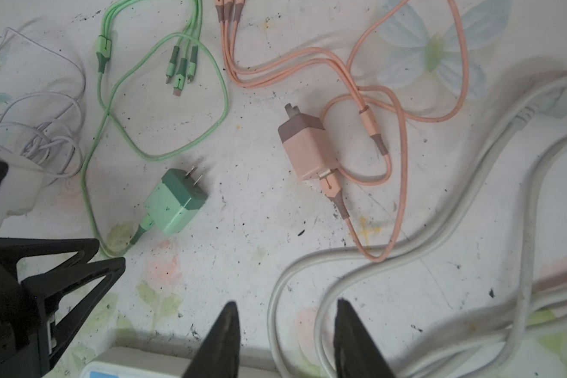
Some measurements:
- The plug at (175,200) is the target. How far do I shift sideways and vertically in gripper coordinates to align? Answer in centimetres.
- Left: 10.4 cm, then down: 7.1 cm
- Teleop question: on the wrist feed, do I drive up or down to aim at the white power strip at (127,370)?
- Down
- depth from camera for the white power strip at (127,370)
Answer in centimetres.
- Around 25.5 cm
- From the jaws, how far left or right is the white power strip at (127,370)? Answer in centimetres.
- Left: 14.3 cm
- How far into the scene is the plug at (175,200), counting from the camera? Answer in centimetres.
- Around 26.6 cm
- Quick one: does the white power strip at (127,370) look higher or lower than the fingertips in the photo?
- Lower
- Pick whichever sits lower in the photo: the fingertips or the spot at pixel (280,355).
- The spot at pixel (280,355)
